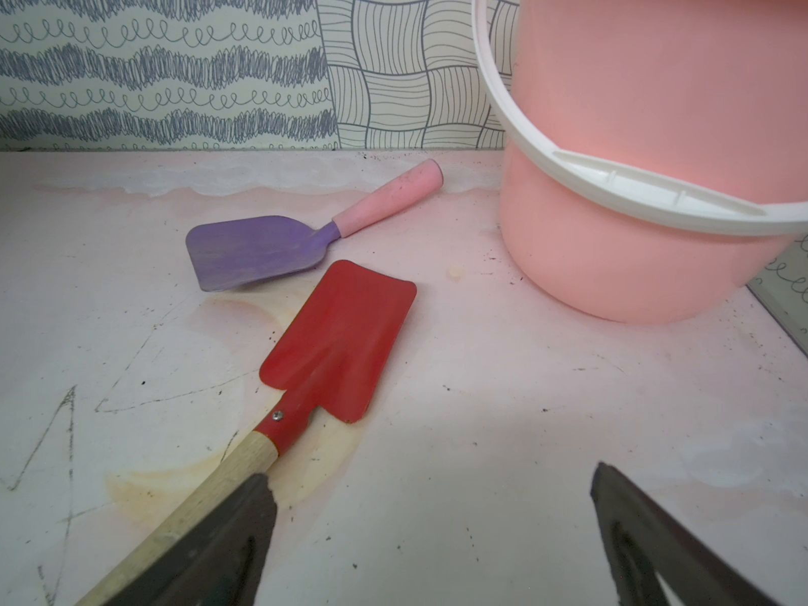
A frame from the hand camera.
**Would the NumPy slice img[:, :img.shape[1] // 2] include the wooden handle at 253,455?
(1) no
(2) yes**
(2)

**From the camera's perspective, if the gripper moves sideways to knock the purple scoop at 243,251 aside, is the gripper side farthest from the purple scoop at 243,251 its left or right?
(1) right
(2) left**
(1)

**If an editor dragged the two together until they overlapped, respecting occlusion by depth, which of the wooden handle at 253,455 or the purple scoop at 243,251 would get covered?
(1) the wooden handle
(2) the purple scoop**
(2)

